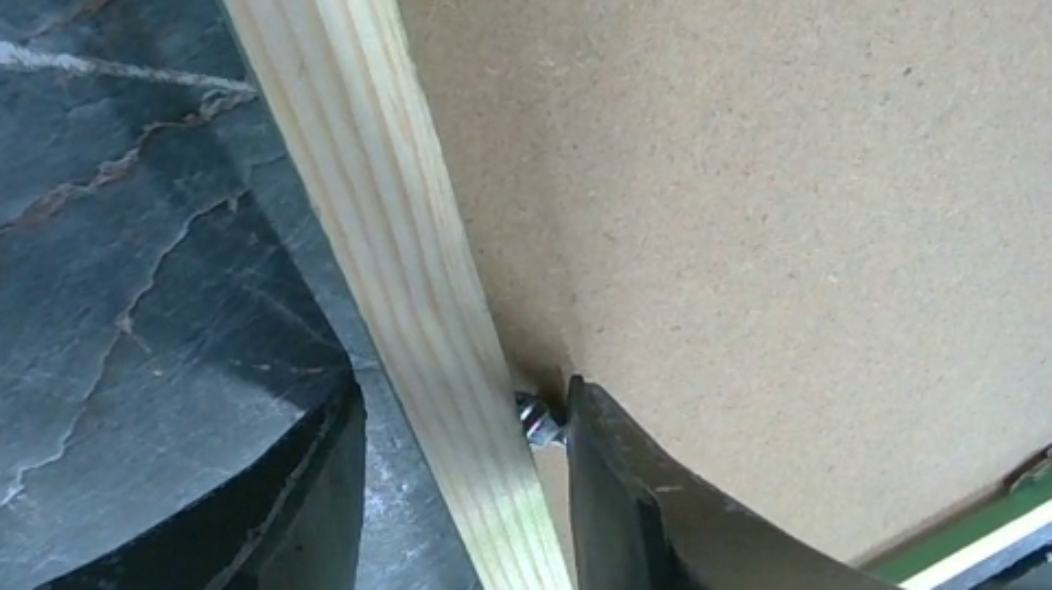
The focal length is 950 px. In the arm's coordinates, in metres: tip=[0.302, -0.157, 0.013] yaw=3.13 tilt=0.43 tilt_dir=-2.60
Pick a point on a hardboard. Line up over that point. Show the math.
Hardboard: at (902, 33)
Going straight down, the gripper lands at: (464, 400)
Gap right in the picture: about 0.068 m
Gap up in the picture: about 0.051 m
Picture right, in the arm's axes = (cos(yaw), sin(yaw)) = (cos(3.13), sin(3.13)) = (-1.000, 0.012)
Picture up, in the arm's axes = (-sin(yaw), cos(yaw)) = (-0.012, -1.000)
Move = gap right * picture right + gap up * picture up = 0.068 * (-1.000, 0.012) + 0.051 * (-0.012, -1.000) = (-0.069, -0.050) m
Goal = tip + move = (0.302, -0.157) + (-0.069, -0.050) = (0.233, -0.207) m
Length of the move = sqrt((-0.069)^2 + (-0.050)^2) = 0.085 m
Already lined up (within 0.02 m)? 0.085 >= 0.02, so no
